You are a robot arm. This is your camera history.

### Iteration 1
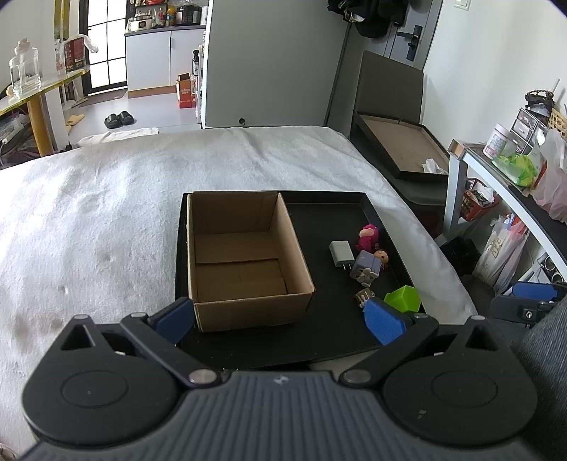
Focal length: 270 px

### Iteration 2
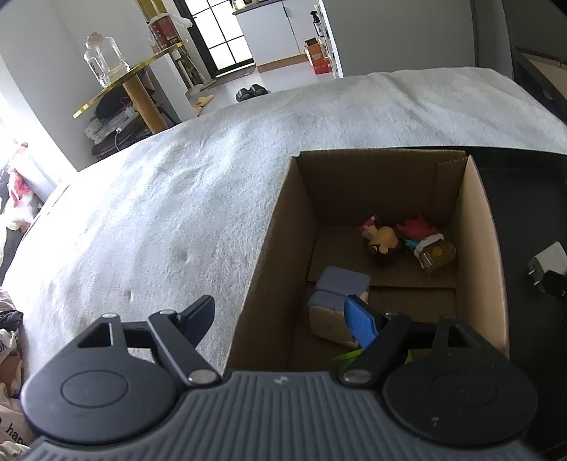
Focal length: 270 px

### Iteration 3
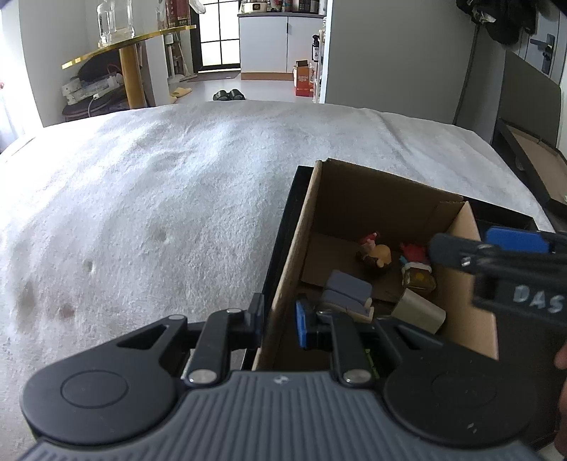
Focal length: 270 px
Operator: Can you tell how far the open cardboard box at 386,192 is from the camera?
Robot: Looks like 214 mm.
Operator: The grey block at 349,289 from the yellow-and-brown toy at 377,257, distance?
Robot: Around 50 mm, point to point.
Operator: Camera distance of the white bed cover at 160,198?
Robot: Estimated at 325 mm.
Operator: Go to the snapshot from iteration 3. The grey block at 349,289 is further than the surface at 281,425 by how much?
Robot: by 141 mm
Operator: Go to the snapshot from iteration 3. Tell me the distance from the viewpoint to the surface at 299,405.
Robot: Close to 50 mm.
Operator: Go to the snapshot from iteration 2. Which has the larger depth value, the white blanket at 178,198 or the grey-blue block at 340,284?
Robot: The white blanket is deeper.
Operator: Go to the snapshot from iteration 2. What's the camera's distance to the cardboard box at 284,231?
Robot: Roughly 181 mm from the viewpoint.
